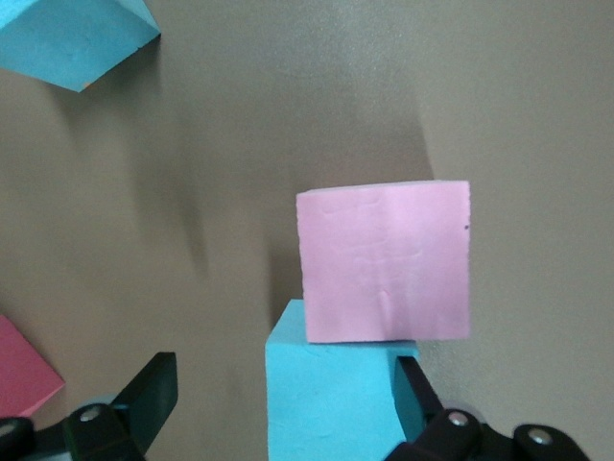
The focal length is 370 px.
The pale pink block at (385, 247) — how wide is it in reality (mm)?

Something like 61 mm.

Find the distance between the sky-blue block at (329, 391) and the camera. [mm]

About 149 mm from the camera.

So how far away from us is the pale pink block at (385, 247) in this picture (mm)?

138 mm from the camera.

